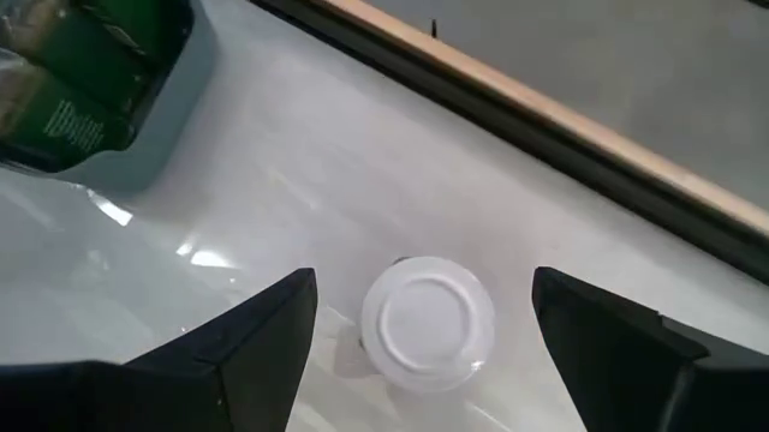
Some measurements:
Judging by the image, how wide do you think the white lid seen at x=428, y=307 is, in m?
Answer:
~0.043 m
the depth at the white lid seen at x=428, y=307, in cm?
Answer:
~12.8 cm
